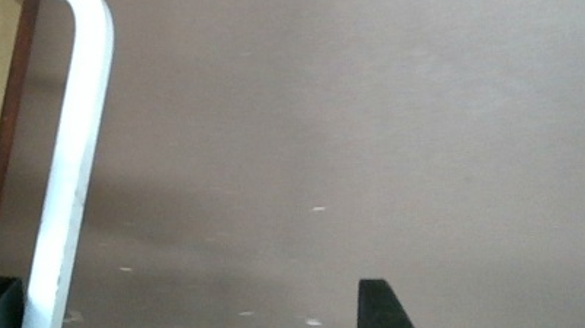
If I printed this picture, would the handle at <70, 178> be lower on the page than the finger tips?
No.

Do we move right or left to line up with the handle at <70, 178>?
My answer: left.

